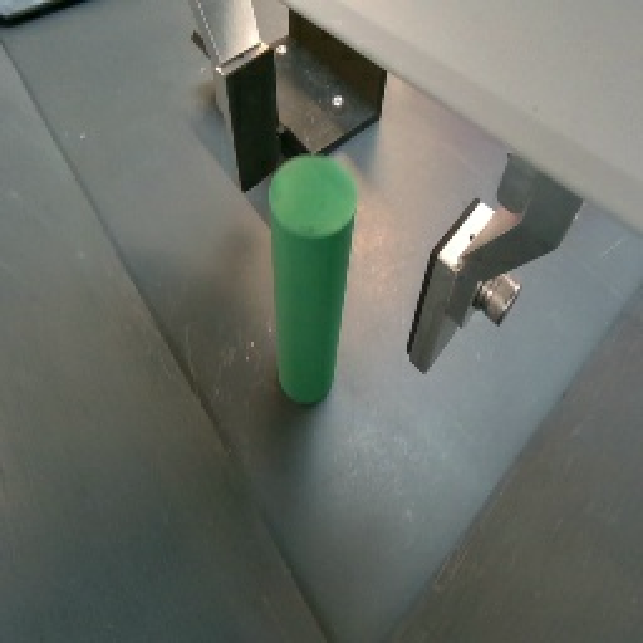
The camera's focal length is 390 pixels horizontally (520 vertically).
<question>how far is the spot at pixel (365, 568) from the spot at pixel (156, 116) in real life</question>
<answer>About 11.8 inches.</answer>
<question>Is the spot at pixel (385, 380) nearer to the camera than the spot at pixel (400, 46), or the other way round?</question>
<answer>The spot at pixel (400, 46).</answer>
<question>Hey, which is nearer the camera, the spot at pixel (428, 443) or the spot at pixel (563, 259)?</question>
<answer>The spot at pixel (428, 443).</answer>
<question>From where this photo was taken, how far away is the spot at pixel (156, 116)?</question>
<answer>About 12.8 inches.</answer>
<question>Between the spot at pixel (428, 443) and the spot at pixel (385, 380), how far is it?</question>
<answer>About 1.4 inches.</answer>
